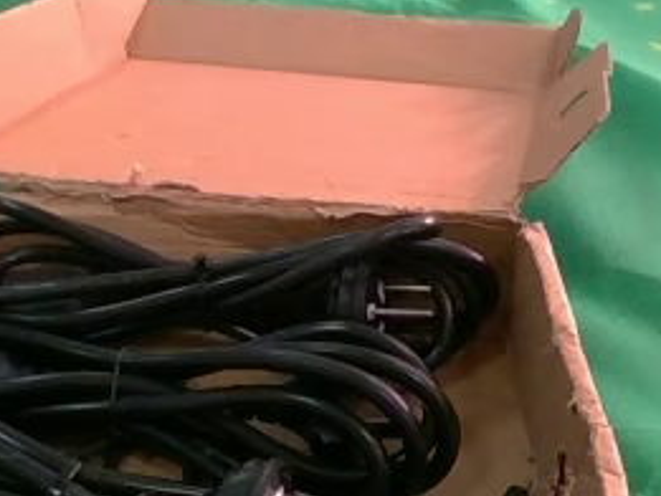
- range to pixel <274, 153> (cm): 43
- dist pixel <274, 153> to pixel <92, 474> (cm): 18
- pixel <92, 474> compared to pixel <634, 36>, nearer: pixel <92, 474>
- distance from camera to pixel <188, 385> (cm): 31
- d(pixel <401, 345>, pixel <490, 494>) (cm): 5
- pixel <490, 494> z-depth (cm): 30
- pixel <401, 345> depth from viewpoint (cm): 30
